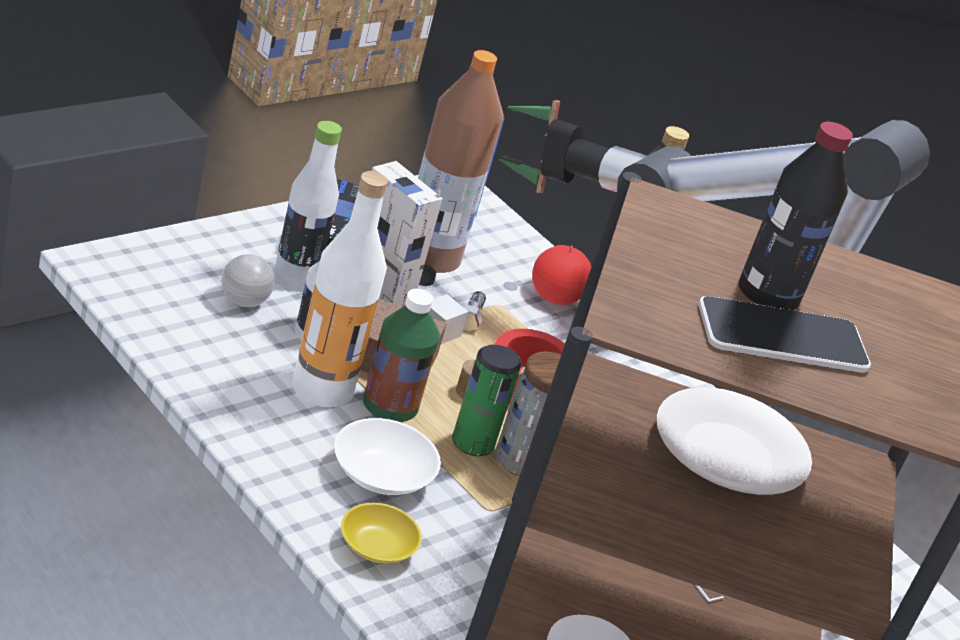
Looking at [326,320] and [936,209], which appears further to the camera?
[936,209]

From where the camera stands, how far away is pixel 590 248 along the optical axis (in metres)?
4.071

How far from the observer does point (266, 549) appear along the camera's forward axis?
3.009 metres

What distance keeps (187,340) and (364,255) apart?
0.286 metres

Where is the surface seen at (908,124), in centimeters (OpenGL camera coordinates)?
(47.8, 21.8, -194.2)

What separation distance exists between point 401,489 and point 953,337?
2.065 feet

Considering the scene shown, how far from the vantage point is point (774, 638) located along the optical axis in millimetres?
1926

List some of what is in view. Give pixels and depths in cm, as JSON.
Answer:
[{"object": "plate", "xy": [734, 441], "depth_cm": 181.7}, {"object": "bottle", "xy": [798, 222], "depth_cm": 157.2}]

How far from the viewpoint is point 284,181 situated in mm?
3980

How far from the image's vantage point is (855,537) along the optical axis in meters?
1.743

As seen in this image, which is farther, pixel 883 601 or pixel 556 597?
pixel 556 597

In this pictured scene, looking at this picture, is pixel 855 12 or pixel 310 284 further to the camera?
pixel 855 12

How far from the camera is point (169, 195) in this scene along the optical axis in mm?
3381

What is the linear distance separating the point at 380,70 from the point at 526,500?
2925 millimetres

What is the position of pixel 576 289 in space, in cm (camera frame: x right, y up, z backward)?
(12.9, 4.1, -233.3)

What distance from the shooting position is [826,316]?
162.4 centimetres

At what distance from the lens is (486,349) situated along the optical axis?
2.011m

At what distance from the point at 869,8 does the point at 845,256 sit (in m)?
4.142
